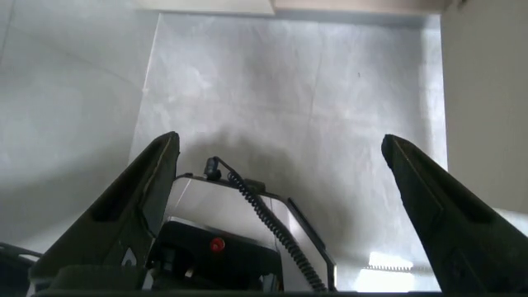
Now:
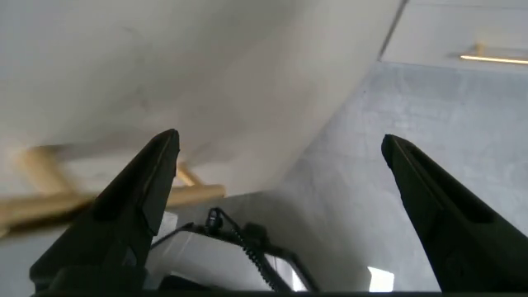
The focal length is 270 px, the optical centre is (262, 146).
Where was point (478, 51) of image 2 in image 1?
out of view
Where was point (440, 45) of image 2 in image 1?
out of view
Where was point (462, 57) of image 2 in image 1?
out of view
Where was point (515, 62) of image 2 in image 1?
out of view
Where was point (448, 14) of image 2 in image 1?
out of view
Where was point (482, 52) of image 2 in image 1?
out of view
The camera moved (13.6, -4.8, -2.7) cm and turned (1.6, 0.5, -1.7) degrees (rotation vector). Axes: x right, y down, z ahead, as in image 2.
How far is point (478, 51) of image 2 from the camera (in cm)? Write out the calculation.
Same point in image 1: out of view, so can't triangulate
Estimated depth ~ 53.6 cm
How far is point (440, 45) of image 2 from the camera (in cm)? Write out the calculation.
Same point in image 1: out of view, so can't triangulate
Estimated depth ~ 54.3 cm
